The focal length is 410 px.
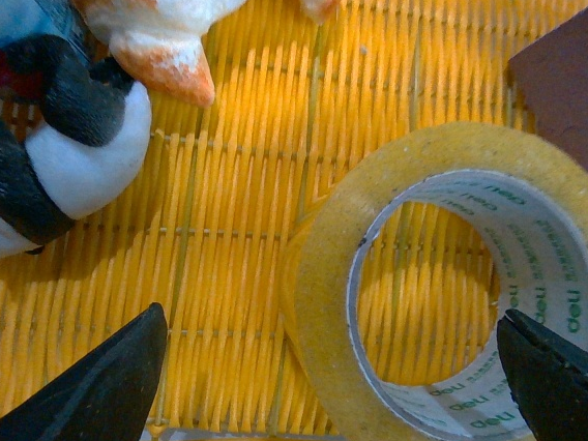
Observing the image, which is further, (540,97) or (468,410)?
(540,97)

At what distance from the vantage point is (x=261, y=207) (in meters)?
0.17

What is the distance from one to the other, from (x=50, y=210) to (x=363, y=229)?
96 millimetres

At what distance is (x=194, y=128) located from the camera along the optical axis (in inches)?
6.58

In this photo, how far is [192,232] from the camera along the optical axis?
0.543 ft

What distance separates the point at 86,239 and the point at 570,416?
158 mm

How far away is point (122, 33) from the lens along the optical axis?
13.3 cm

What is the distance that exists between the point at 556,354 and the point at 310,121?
12.5 cm

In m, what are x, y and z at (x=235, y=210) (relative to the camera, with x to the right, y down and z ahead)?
(-0.024, -0.004, 0.168)

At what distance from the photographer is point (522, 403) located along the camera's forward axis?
0.298 ft

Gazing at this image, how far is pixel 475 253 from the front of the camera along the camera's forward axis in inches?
6.98

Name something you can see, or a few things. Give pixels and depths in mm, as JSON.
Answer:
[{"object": "small panda toy", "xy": [69, 162], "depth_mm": 125}]

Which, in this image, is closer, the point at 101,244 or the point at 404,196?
the point at 404,196

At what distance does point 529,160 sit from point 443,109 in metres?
0.06

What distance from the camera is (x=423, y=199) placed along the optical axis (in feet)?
0.55

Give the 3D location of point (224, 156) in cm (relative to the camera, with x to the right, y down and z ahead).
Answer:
(-2.9, -2.6, 17.0)

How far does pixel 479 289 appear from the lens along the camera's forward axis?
175mm
